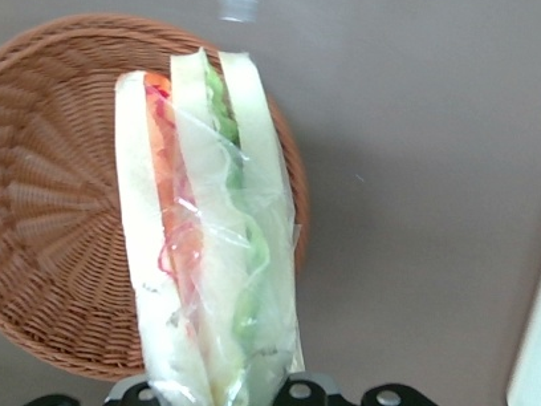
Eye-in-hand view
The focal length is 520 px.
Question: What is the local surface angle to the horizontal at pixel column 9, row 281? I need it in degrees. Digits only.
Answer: 62

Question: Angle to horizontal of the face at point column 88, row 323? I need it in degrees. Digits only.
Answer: 63

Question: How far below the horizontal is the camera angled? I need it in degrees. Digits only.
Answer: 75

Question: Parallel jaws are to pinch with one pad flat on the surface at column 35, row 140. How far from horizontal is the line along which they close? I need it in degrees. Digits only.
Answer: 86

